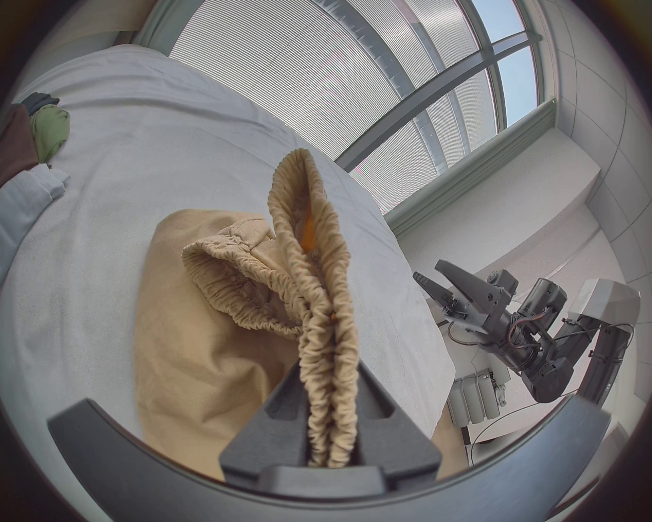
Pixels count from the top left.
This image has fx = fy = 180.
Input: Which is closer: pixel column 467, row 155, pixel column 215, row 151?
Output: Pixel column 215, row 151.
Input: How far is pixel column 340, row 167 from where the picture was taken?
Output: About 48.0 inches.
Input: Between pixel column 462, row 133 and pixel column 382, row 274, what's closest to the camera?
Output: Pixel column 382, row 274.
